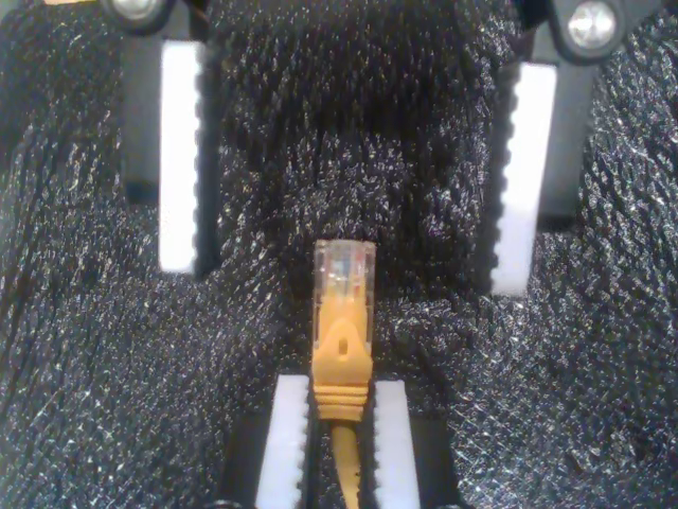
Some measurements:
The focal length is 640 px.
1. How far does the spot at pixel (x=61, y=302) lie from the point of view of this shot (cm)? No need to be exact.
The depth is 40 cm.
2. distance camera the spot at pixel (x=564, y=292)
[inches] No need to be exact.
Estimated at 15 in.
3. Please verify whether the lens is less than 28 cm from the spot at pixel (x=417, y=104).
no
